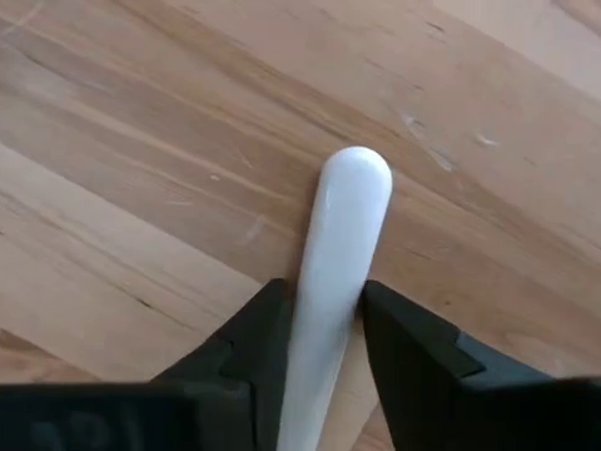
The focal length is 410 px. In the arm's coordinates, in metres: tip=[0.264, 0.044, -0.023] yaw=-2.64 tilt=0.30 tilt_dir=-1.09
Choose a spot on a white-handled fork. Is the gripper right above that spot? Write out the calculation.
White-handled fork: at (333, 268)
Where the gripper would land: (331, 294)
Gap right in the image ~ -0.001 m
Gap up in the image ~ 0.009 m
Image right, in the arm's axes = (cos(yaw), sin(yaw)) = (cos(-2.64), sin(-2.64)) = (-0.877, -0.481)
Image up, in the arm's axes = (-sin(yaw), cos(yaw)) = (0.481, -0.877)
Move = gap right * image right + gap up * image up = -0.001 * (-0.877, -0.481) + 0.009 * (0.481, -0.877) = (0.005, -0.007) m
New position = tip + move = (0.264, 0.044) + (0.005, -0.007) = (0.269, 0.037) m
Distance to move = sqrt(0.005**2 + (-0.007)**2) = 0.009 m
Lined up (within 0.02 m)? 0.009 < 0.02, so yes
